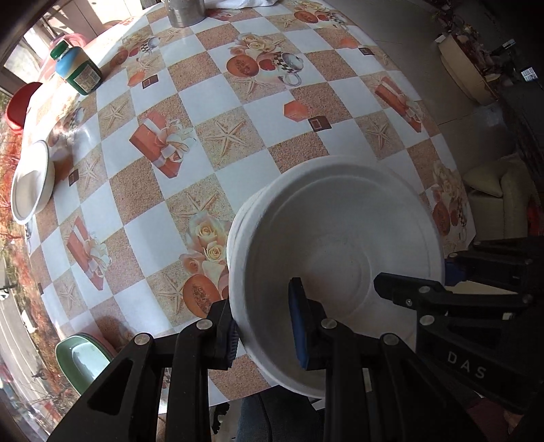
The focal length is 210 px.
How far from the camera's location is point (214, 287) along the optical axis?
207mm

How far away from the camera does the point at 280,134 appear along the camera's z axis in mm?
214

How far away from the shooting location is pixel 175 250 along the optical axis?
20.4 centimetres

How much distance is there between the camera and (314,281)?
141 millimetres

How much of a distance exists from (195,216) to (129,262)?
98 mm

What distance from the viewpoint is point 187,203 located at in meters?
0.205

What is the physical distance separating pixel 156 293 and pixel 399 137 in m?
0.362

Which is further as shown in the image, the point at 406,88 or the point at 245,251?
the point at 406,88

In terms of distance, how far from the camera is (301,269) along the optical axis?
0.140 meters

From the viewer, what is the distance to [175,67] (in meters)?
0.202

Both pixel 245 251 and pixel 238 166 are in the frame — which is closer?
pixel 245 251

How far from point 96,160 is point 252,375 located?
13.14 inches

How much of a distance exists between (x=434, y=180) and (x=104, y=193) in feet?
1.455

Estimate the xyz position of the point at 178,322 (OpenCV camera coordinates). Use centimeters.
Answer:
(-9.9, 10.1, 20.2)

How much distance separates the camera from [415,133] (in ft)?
0.743

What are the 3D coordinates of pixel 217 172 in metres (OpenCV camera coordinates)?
(-0.052, -0.060, 0.208)

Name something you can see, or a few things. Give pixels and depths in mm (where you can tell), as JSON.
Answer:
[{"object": "pale tiled floor", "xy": [452, 95]}, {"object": "cream cushioned seat", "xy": [493, 200]}, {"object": "round table", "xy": [217, 102], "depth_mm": 208}]
